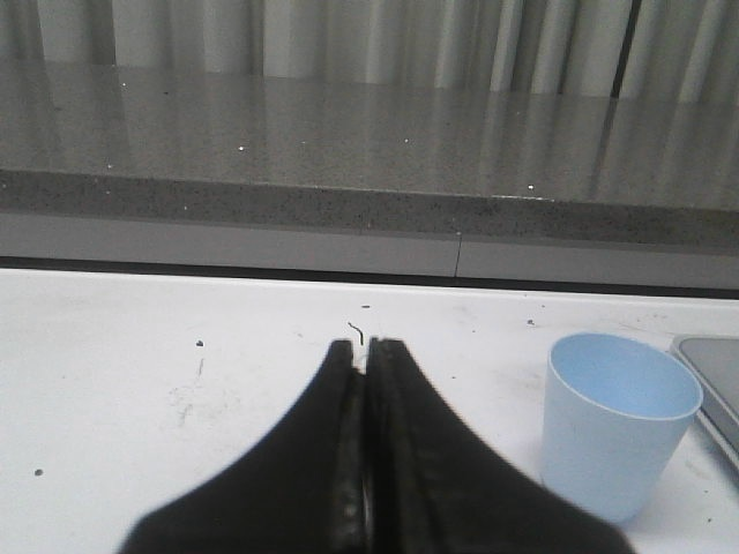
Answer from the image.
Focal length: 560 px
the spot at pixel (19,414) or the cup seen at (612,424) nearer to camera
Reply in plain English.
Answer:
Of the spot at pixel (19,414) and the cup seen at (612,424), the shallower in depth is the cup seen at (612,424).
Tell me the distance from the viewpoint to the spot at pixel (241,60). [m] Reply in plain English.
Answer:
The z-distance from the camera to the spot at pixel (241,60) is 1.115 metres.
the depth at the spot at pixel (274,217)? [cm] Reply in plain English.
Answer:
The depth of the spot at pixel (274,217) is 52.3 centimetres.
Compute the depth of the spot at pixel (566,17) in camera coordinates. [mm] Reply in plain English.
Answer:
Seen from the camera, the spot at pixel (566,17) lies at a depth of 1067 millimetres.
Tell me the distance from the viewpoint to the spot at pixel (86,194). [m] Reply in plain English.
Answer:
The depth of the spot at pixel (86,194) is 0.511 metres.
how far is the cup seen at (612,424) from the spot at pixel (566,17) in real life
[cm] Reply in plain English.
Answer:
The distance separating the spot at pixel (566,17) and the cup seen at (612,424) is roughly 97.7 centimetres.
